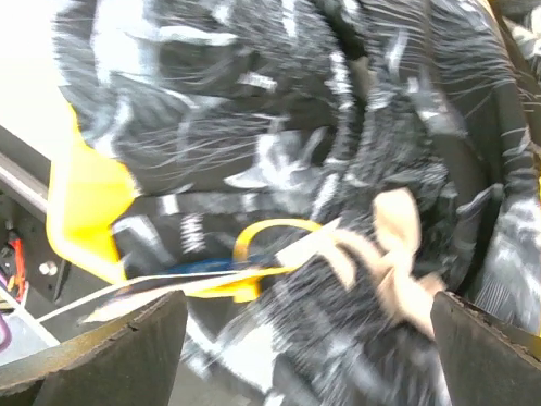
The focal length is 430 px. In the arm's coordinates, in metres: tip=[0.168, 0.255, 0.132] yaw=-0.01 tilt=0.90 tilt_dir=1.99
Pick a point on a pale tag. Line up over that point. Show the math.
Pale tag: at (394, 249)
Spot straight below the gripper: (359, 280)
Offset right in the picture ≈ 0.014 m
Offset up in the picture ≈ 0.013 m
Picture right, in the arm's axes = (cos(yaw), sin(yaw)) = (cos(-0.01), sin(-0.01)) = (1.000, -0.010)
Picture up, in the arm's axes = (-sin(yaw), cos(yaw)) = (0.010, 1.000)
Move = offset right × picture right + offset up × picture up = 0.014 × (1.000, -0.010) + 0.013 × (0.010, 1.000) = (0.014, 0.013) m
Target = tip + move = (0.168, 0.255) + (0.014, 0.013) = (0.182, 0.268) m
Length of the move = √(0.014² + 0.013²) = 0.019 m
Already lined up (within 0.02 m)? 0.019 < 0.02, so yes
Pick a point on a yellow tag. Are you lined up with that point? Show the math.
Yellow tag: at (264, 244)
Spot straight below the gripper: (359, 280)
Offset right in the picture ≈ -0.055 m
Offset up in the picture ≈ 0.013 m
Picture right, in the arm's axes = (cos(yaw), sin(yaw)) = (cos(-0.01), sin(-0.01)) = (1.000, -0.010)
Picture up, in the arm's axes = (-sin(yaw), cos(yaw)) = (0.010, 1.000)
Move = offset right × picture right + offset up × picture up = -0.055 × (1.000, -0.010) + 0.013 × (0.010, 1.000) = (-0.055, 0.014) m
Target = tip + move = (0.168, 0.255) + (-0.055, 0.014) = (0.113, 0.269) m
Length of the move = √((-0.055)² + 0.014²) = 0.057 m
Lined up (within 0.02 m)? 0.057 ≥ 0.02, so no
